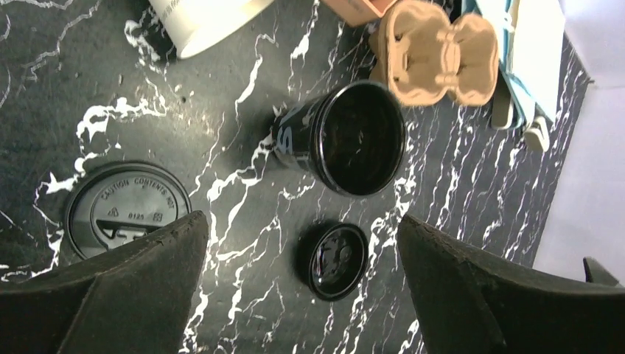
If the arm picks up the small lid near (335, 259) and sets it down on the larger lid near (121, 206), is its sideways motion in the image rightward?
No.
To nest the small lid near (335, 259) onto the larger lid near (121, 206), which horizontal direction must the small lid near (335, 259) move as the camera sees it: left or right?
Left.
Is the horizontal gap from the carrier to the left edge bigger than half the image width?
Yes.
